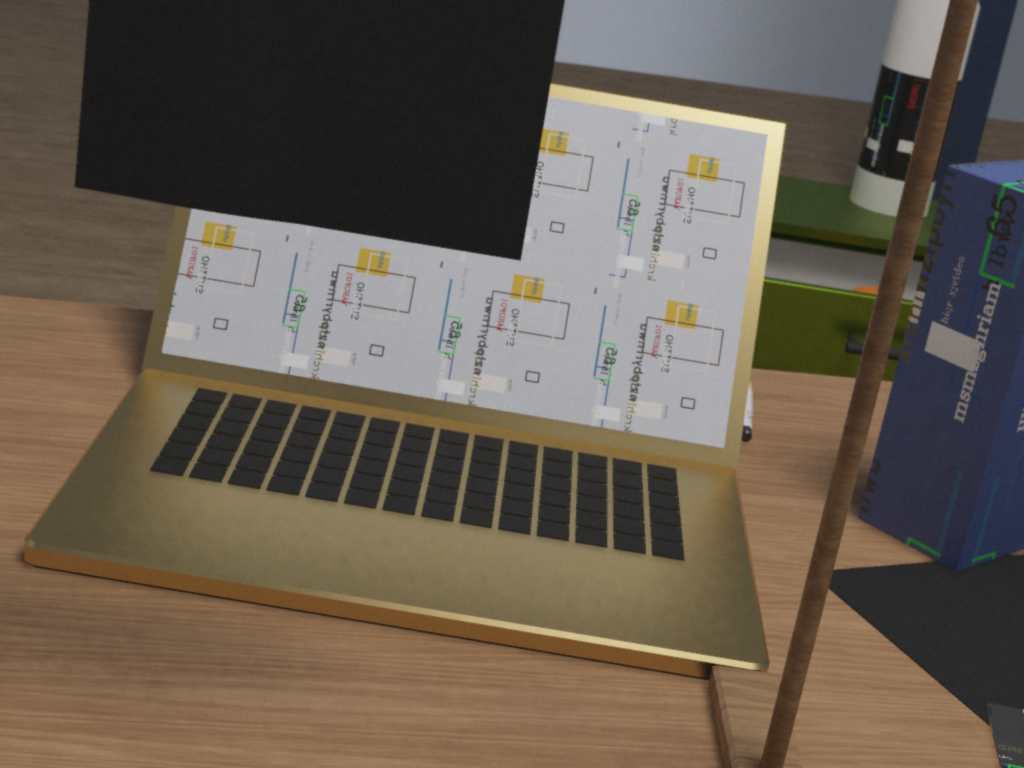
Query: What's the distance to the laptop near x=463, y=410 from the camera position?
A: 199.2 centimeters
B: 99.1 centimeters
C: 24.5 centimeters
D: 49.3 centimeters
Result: B
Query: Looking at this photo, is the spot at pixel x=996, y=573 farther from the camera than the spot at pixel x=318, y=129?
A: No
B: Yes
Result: B
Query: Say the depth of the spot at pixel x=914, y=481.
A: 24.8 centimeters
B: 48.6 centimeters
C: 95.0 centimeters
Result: C
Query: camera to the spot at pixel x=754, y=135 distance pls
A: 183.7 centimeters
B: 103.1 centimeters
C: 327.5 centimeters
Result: B
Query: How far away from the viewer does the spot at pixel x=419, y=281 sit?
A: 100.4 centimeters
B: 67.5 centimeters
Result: A
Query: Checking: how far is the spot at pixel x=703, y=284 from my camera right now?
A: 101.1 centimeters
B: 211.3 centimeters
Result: A
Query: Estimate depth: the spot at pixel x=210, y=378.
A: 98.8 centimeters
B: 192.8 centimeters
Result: A
